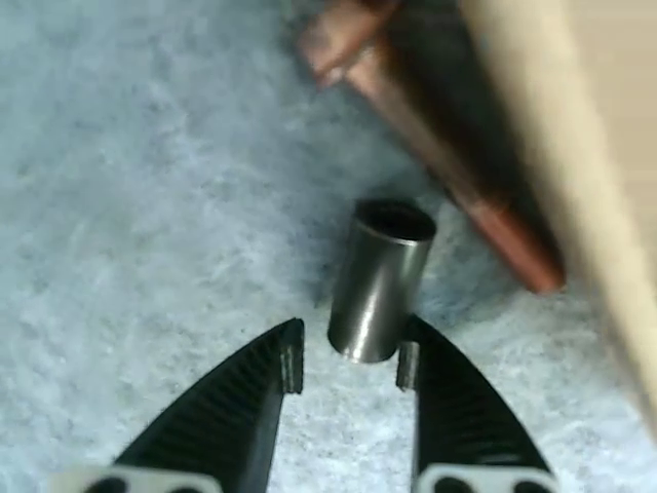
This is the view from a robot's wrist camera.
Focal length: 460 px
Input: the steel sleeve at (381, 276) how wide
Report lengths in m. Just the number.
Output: 0.016
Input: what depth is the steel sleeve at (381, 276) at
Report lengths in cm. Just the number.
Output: 9.3
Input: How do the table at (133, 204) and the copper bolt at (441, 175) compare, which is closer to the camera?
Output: copper bolt
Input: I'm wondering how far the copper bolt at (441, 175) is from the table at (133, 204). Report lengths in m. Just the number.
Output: 0.072
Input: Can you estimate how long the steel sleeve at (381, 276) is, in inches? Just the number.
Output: 1.5
